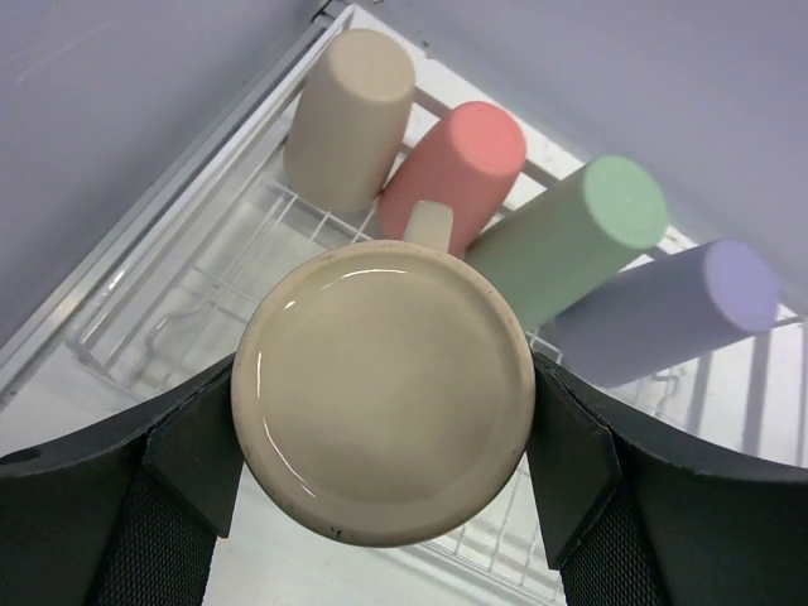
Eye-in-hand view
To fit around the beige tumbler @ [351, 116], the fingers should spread 2.5 inches.
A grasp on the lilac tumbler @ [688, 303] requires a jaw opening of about 2.7 inches.
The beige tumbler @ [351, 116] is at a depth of 11.0 inches.
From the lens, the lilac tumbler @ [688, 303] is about 11.5 inches away.
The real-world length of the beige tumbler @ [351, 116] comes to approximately 4.7 inches.
